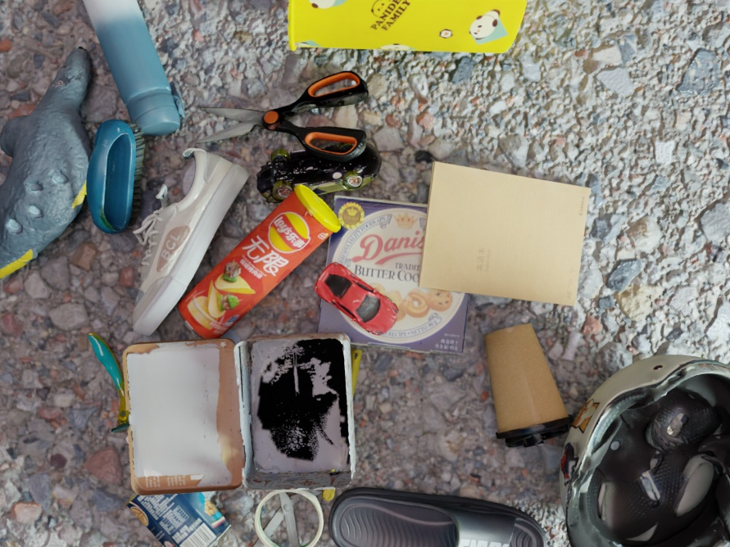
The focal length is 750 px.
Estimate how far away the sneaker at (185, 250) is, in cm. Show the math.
Edge pixels: (227, 160), (133, 330)
True size across the view ≈ 23.9 cm
Apparent size = √((227 − 133)² + (330 − 160)²) = 194 px
Distance from the camera = focal length × true size / apparent size = 750 × 23.9 / 194 = 92.4 cm
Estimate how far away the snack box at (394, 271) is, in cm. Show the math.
Edge pixels: (407, 203), (389, 347)
True size across the view ≈ 18.0 cm
Apparent size = √((407 − 389)² + (347 − 203)²) = 145 px
Distance from the camera = focal length × true size / apparent size = 750 × 18.0 / 145 = 93.1 cm
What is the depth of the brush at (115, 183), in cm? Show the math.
Edge pixels: (123, 120), (104, 232)
True size across the view ≈ 13.8 cm
Apparent size = √((123 − 104)² + (232 − 120)²) = 114 px
Distance from the camera = focal length × true size / apparent size = 750 × 13.8 / 114 = 90.8 cm
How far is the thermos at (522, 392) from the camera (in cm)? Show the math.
Edge pixels: (496, 330), (541, 443)
True size across the view ≈ 14.7 cm
Apparent size = √((541 − 496)² + (443 − 330)²) = 122 px
Distance from the camera = focal length × true size / apparent size = 750 × 14.7 / 122 = 90.4 cm
